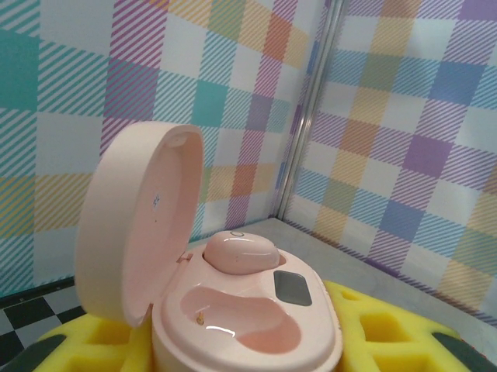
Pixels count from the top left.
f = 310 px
In real life, the seated pink earbud @ (239, 252) is about 2.1 centimeters long.
From the camera's viewpoint, the closer of the seated pink earbud @ (239, 252) and the pink charging case @ (256, 341) is the pink charging case.
